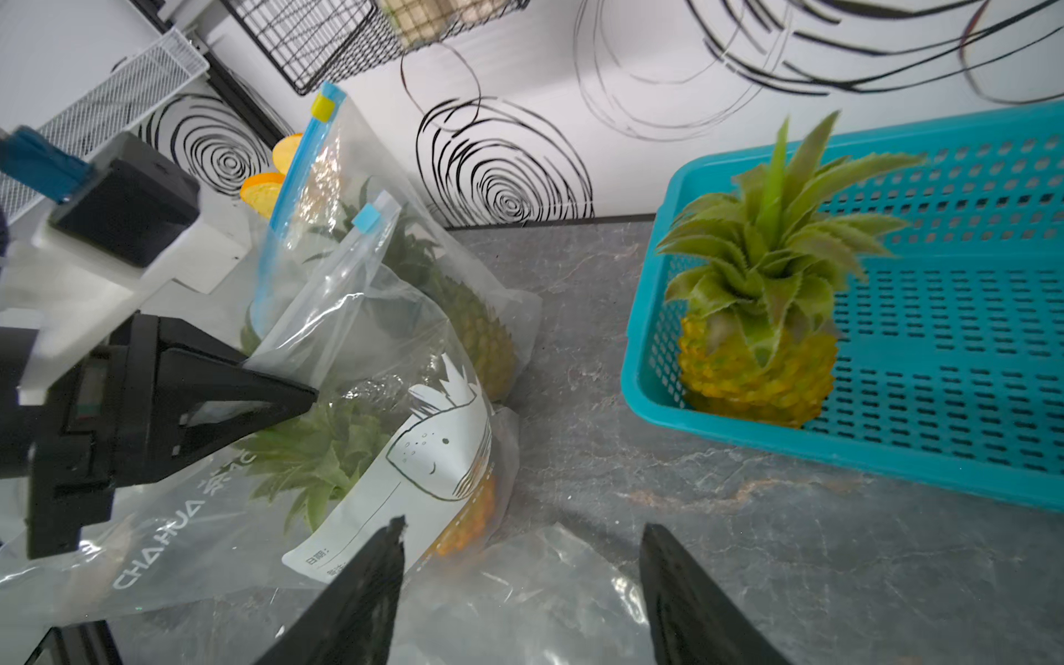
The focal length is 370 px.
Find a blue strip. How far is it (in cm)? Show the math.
Pixel: (316, 134)
Opposite edges: (252, 325), (332, 84)
Apparent size = sqrt((332 - 252)^2 + (325 - 84)^2) = 254 px
Actual size ≈ 18.2 cm
Distance = focal length * actual size / apparent size = 370 * 18.2 / 254 = 26.5 cm
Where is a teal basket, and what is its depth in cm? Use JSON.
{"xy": [944, 407], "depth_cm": 26.8}
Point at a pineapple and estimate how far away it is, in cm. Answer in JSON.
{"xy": [777, 252], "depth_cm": 18.3}
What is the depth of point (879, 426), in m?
0.278
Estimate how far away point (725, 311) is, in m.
0.214
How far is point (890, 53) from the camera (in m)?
0.316
